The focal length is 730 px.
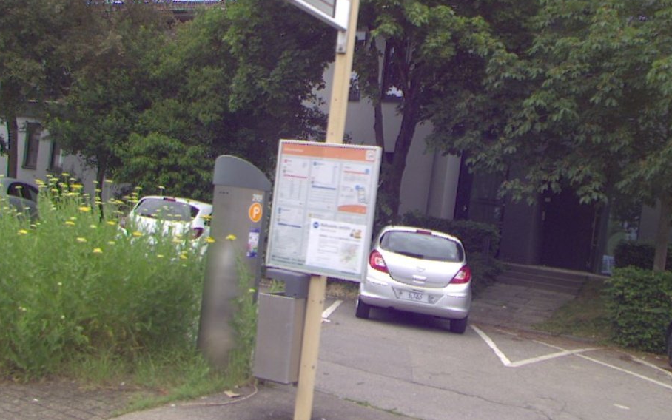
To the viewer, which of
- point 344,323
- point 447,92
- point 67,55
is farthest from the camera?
point 67,55

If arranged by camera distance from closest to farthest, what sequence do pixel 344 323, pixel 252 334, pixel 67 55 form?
pixel 252 334 → pixel 344 323 → pixel 67 55

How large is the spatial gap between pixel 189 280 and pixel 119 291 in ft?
1.89

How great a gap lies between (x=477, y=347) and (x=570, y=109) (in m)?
4.55

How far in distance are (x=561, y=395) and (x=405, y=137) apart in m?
11.4

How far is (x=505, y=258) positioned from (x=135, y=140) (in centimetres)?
1030

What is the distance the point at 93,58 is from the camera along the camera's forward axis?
21120 mm

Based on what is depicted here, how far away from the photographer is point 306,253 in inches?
191

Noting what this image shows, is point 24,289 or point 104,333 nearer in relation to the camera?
point 24,289

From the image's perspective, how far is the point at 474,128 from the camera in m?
14.2

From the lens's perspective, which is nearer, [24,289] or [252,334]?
[24,289]

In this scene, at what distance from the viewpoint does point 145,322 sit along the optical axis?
5892mm

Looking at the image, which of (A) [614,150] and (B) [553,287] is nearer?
(A) [614,150]

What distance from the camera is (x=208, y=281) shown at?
6174mm

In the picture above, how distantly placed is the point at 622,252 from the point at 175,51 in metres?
12.1

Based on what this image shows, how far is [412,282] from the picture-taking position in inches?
416

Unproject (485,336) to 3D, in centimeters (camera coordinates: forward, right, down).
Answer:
(1109, 229, 188)

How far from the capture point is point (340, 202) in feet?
15.6

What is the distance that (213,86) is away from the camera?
1792 centimetres

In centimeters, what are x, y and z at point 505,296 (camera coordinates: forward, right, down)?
(1633, 383, 189)

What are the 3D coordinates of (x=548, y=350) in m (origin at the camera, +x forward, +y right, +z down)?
(10.42, 3.10, 1.97)

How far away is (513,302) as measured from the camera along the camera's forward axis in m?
15.9

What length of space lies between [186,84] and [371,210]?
15379mm
